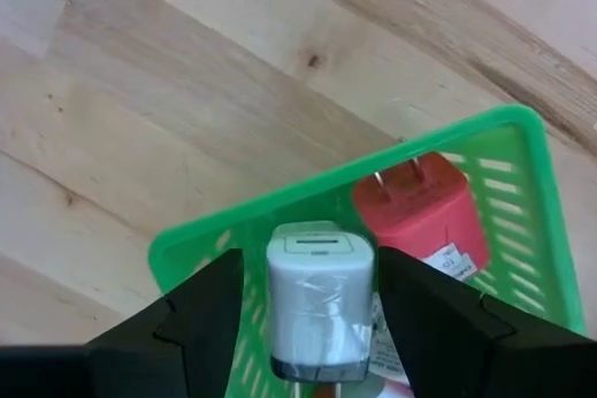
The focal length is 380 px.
**Question:** How far in the gripper's pointing direction does the pink block seen at (422,213) lie beyond the fingertips? A rough figure will do.
**Answer:** 10 millimetres

**Question:** The green tray seen at (515,219) left of the gripper? Return a boolean.
**Answer:** False

**Question:** What translation, sideways and vertical only, points the jaws at the pink block seen at (422,213)? A rough figure will do.
**Answer:** 32 millimetres to the right, then 13 millimetres up

**Question:** Compute the distance from the fingertips to the white block seen at (319,300). A rough figure will do.
**Answer:** 15 millimetres

**Question:** Find how much the green tray seen at (515,219) is above or below the end effector axis, per the wrist camera. A rough figure will do.
**Answer:** 11 millimetres up

